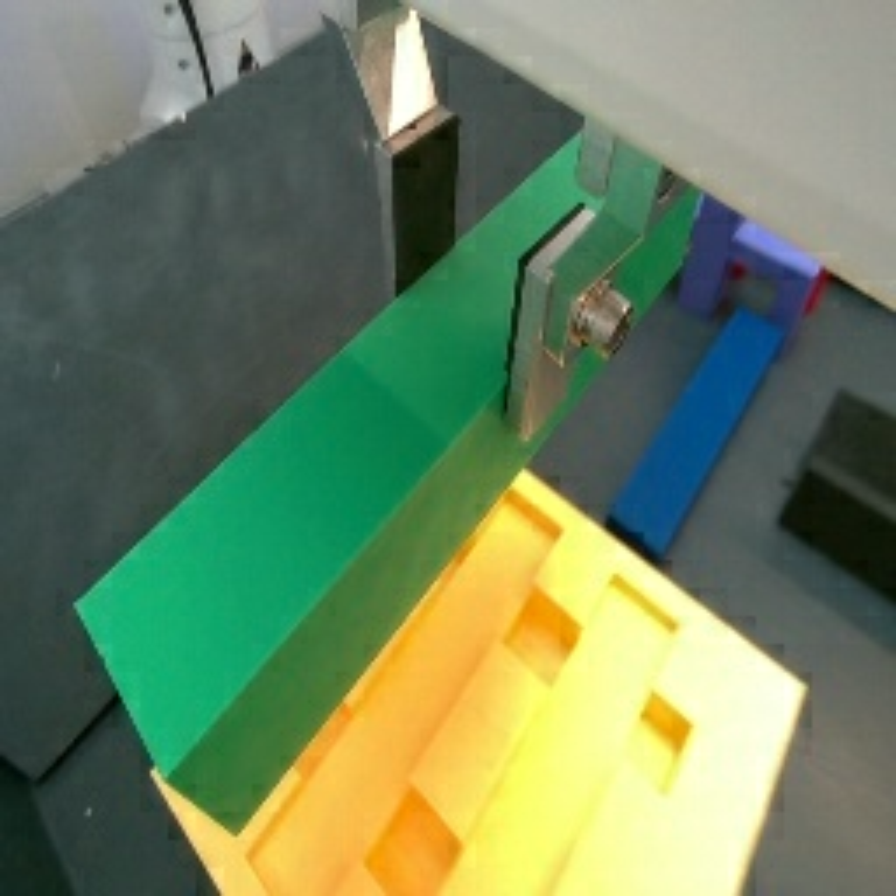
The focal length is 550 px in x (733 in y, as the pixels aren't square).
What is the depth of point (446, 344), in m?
0.137
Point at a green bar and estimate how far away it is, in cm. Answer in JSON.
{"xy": [229, 635], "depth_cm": 10.0}
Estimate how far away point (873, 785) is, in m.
0.294
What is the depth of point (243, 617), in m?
0.102
